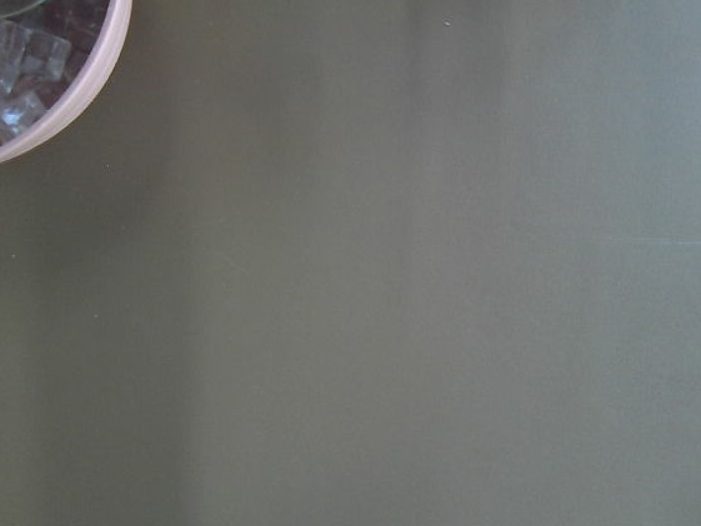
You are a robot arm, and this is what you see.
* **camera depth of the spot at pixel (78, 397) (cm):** 34.2
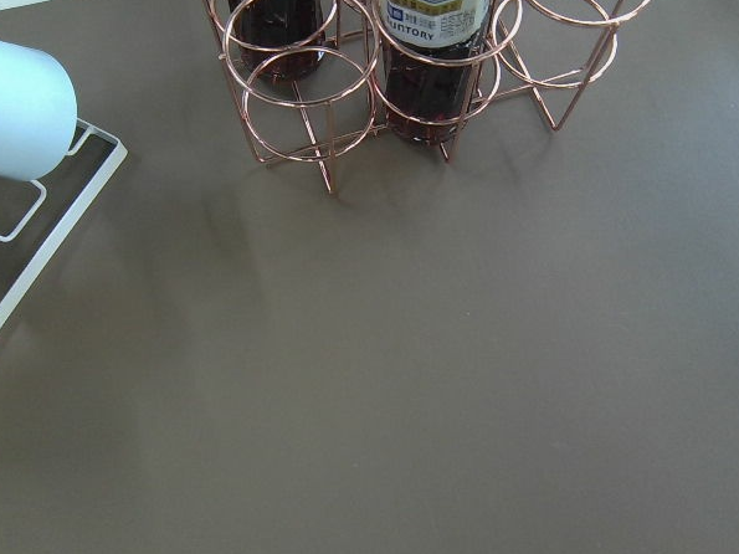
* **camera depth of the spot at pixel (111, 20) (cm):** 46.3
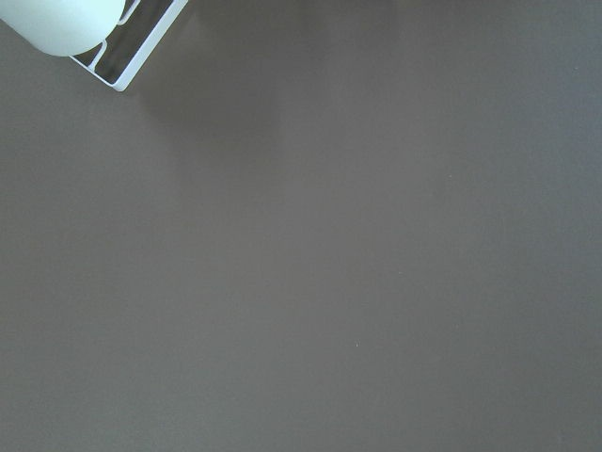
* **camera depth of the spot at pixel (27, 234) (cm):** 35.7
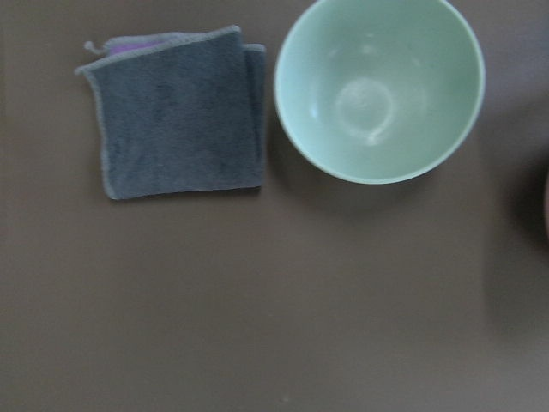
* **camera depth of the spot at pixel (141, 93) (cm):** 32.7
